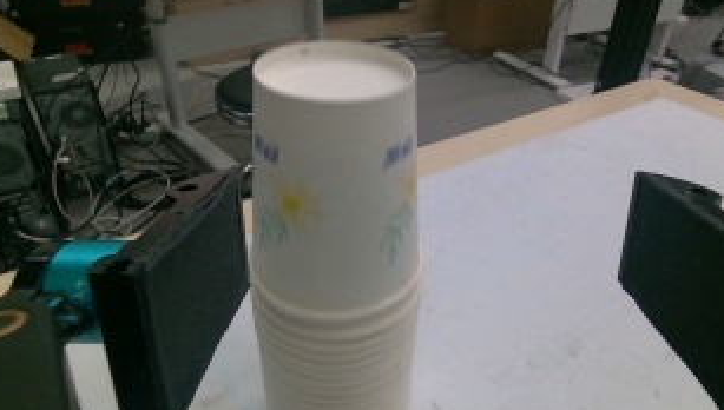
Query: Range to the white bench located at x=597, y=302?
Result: about 33.9 centimetres
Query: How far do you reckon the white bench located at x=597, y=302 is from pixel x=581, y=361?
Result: about 5.5 centimetres
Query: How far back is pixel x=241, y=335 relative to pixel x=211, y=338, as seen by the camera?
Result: about 23.2 centimetres
